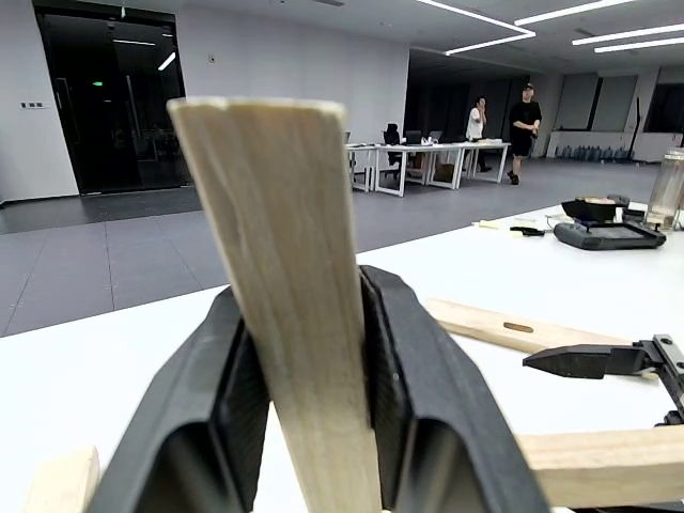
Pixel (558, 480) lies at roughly 5.4 inches from the camera.
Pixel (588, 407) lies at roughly 11.2 inches from the camera.
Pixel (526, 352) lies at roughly 14.0 inches from the camera.
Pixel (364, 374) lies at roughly 2.8 inches from the camera.
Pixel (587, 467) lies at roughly 5.3 inches from the camera.
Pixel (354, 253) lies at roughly 2.5 inches from the camera.
